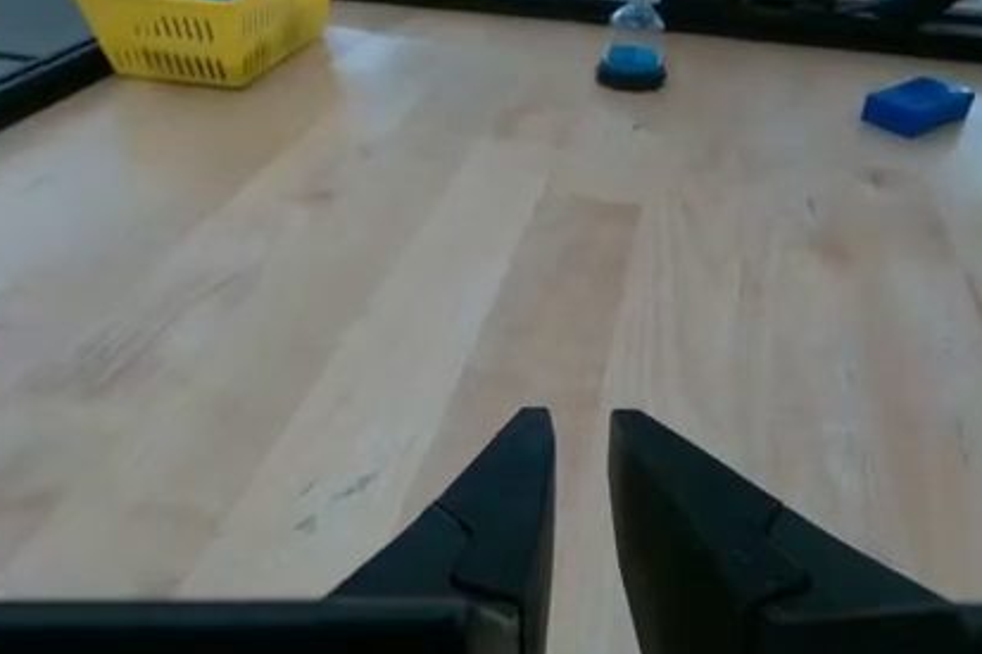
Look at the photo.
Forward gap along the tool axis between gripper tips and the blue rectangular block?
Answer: 360 mm
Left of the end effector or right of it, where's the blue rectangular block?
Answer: right
